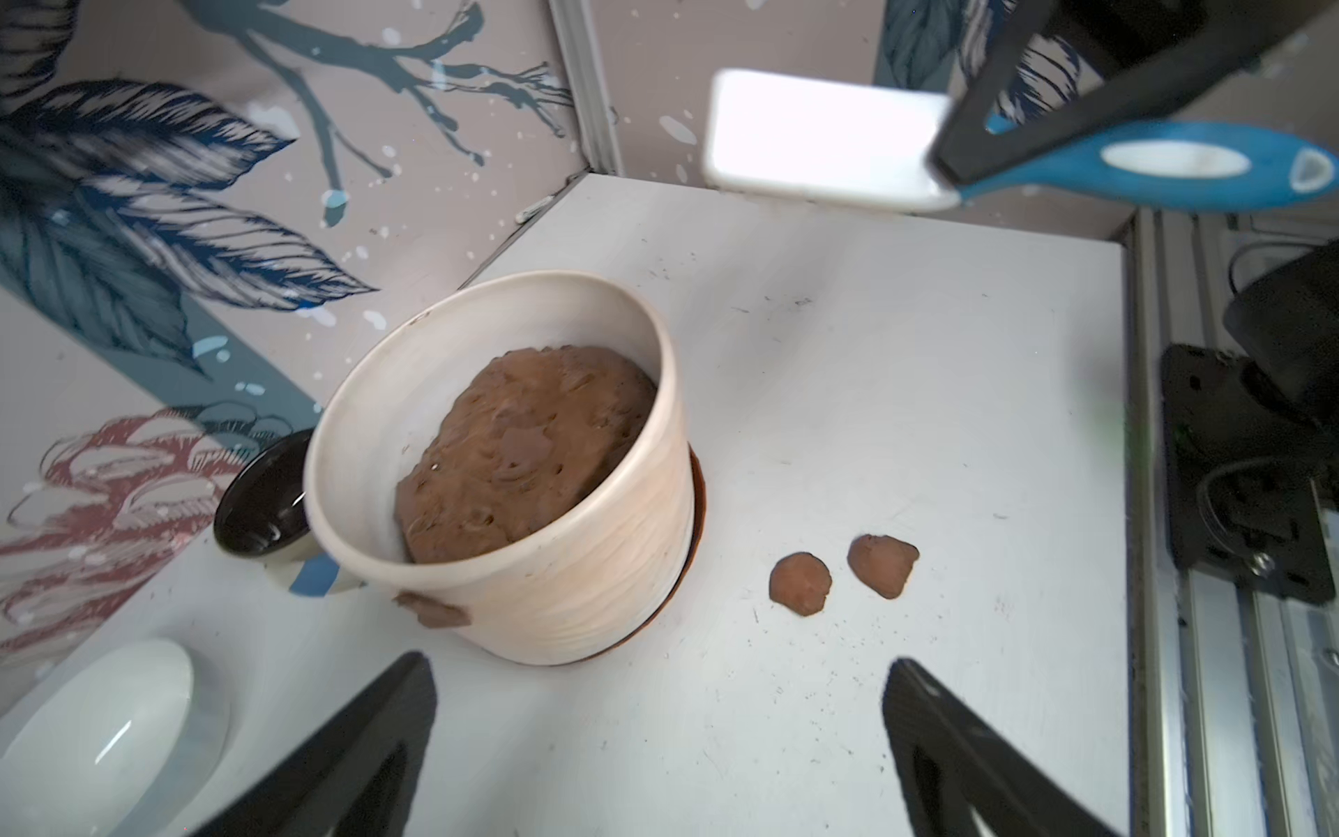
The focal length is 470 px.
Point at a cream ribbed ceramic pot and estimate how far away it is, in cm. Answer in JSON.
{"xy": [565, 591], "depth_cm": 22.6}
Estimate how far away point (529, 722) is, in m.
0.311
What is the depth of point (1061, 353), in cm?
42.4
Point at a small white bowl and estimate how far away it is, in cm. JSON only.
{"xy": [114, 754], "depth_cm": 31.6}
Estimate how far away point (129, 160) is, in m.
0.397
